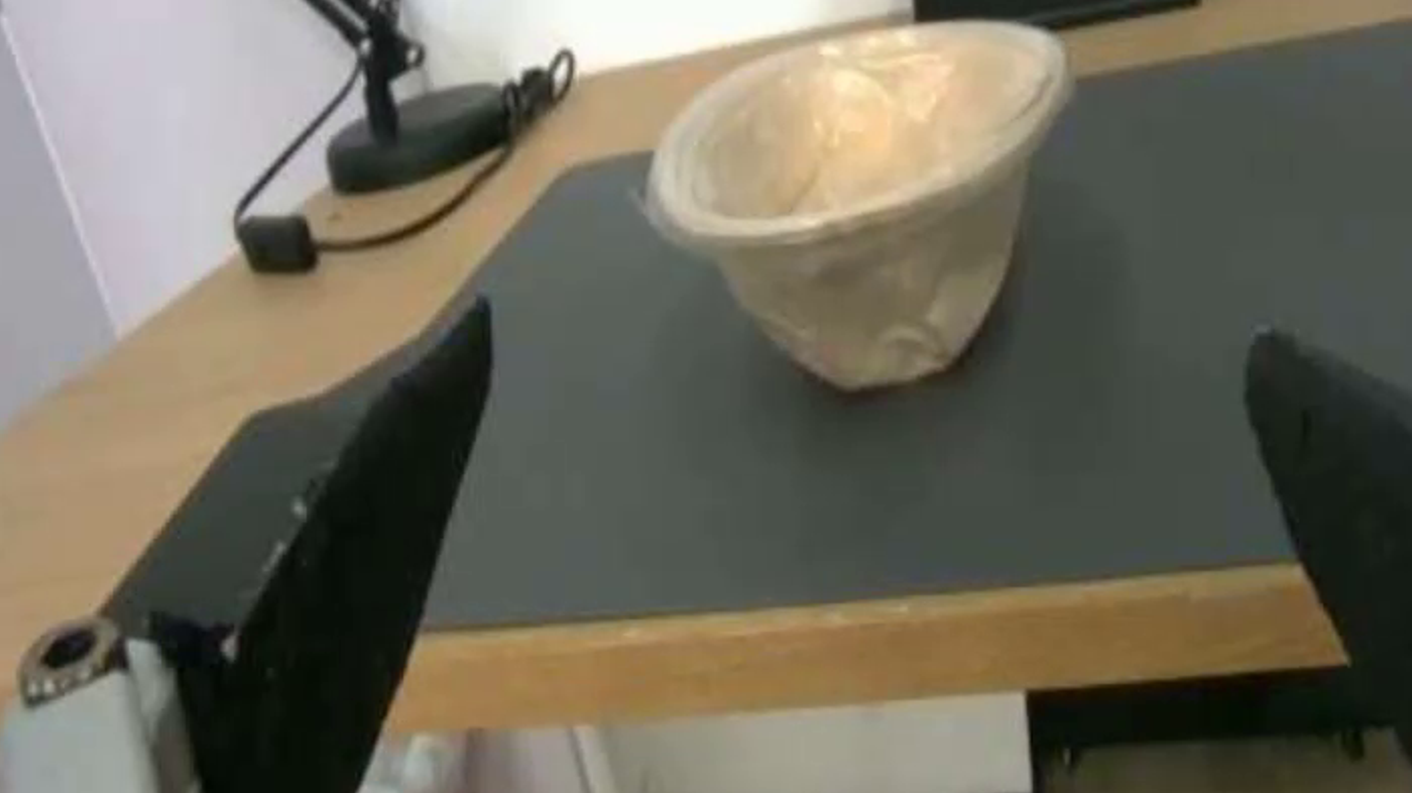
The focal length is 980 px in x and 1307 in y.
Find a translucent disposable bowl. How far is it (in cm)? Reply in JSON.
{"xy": [888, 277], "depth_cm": 30.6}
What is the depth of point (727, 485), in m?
0.34
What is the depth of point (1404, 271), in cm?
34.8
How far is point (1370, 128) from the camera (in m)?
0.45
